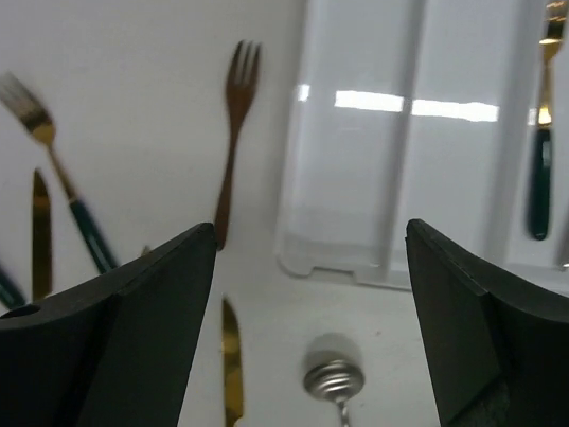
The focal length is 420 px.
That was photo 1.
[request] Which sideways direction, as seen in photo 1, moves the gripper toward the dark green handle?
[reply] right
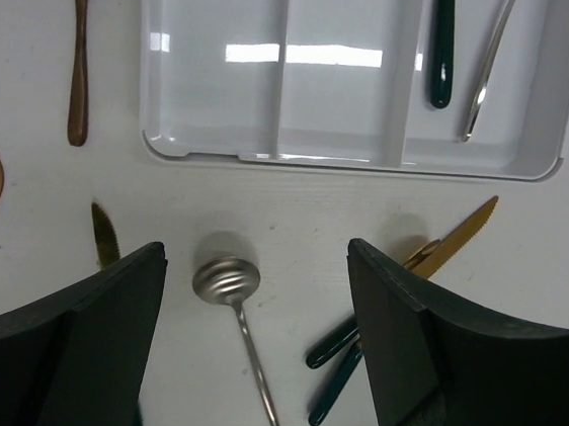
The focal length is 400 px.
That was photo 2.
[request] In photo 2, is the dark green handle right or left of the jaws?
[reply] right
